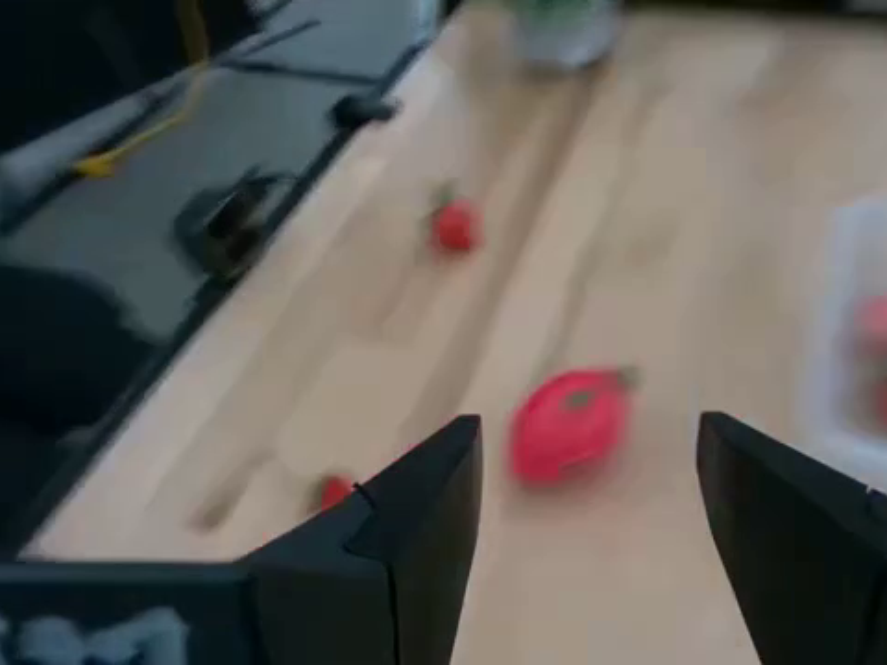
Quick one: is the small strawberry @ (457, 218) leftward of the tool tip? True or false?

true

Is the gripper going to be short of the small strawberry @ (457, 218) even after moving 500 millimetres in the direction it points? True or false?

false

